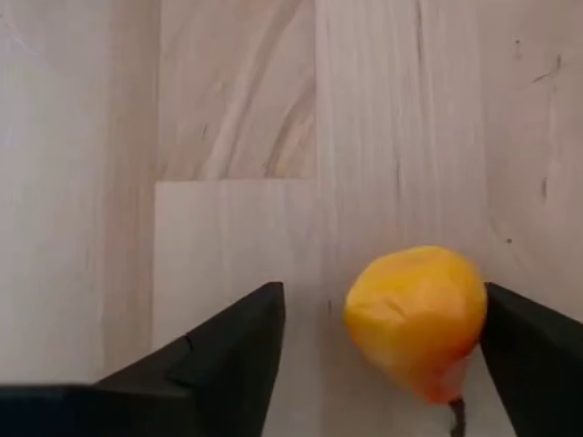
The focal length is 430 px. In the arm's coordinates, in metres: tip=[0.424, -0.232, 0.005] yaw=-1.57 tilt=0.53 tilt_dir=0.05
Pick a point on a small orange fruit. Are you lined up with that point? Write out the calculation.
Small orange fruit: pixel (418, 320)
Where the gripper would land: (382, 305)
Offset right in the picture ≈ 0.005 m
Offset up in the picture ≈ -0.003 m
Picture right, in the arm's axes = (cos(yaw), sin(yaw)) = (cos(-1.57), sin(-1.57)) = (0.001, -1.000)
Picture up, in the arm's axes = (-sin(yaw), cos(yaw)) = (1.000, 0.001)
Move = offset right × picture right + offset up × picture up = 0.005 × (0.001, -1.000) + (-0.003) × (1.000, 0.001) = (-0.003, -0.005) m
New position = tip + move = (0.424, -0.232) + (-0.003, -0.005) = (0.421, -0.237) m
Distance to move = √((-0.003)² + (-0.005)²) = 0.006 m
Lined up (within 0.02 m)? 0.006 < 0.02, so yes
